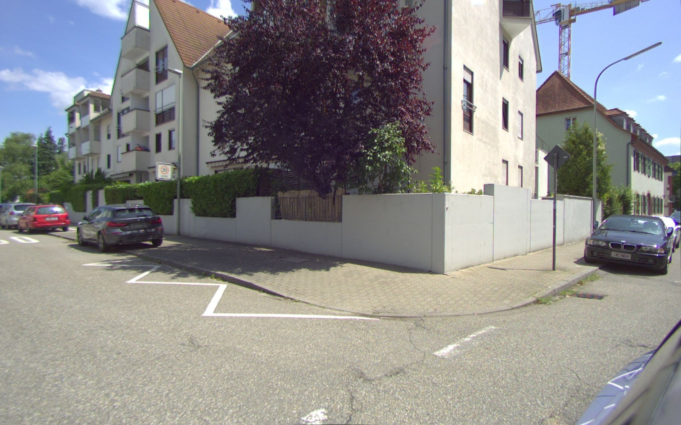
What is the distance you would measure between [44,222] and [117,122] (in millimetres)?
13735

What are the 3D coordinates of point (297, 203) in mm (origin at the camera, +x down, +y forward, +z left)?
(-137, 10801, 1187)

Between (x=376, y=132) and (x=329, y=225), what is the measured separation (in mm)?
3036

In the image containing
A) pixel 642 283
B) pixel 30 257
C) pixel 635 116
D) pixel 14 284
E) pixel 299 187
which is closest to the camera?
pixel 14 284

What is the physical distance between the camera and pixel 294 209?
10895 millimetres

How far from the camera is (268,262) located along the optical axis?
8497 millimetres

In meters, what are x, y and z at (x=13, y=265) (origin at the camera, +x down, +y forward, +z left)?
(1.32, 8.56, 7.84)

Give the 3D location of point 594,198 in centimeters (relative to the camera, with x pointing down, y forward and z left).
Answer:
(-50, 1760, -1293)

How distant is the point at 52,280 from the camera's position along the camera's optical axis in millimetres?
6876

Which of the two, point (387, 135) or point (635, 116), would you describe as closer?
point (387, 135)

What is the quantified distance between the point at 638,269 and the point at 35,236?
22.9 m

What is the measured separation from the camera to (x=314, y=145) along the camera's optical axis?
317 inches

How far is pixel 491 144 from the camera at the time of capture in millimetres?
14187

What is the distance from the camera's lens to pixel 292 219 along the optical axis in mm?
10941

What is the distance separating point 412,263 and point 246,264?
3867mm

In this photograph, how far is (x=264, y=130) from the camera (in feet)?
26.9

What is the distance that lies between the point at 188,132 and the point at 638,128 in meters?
39.5

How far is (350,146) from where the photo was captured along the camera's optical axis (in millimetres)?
8159

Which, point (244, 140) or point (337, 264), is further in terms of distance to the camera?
point (244, 140)

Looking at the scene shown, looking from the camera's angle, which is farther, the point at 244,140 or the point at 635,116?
the point at 635,116

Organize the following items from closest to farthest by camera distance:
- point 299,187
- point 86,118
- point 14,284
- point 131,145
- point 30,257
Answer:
point 14,284 < point 30,257 < point 299,187 < point 131,145 < point 86,118

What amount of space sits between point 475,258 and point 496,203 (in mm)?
1788

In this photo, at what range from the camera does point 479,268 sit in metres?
8.05
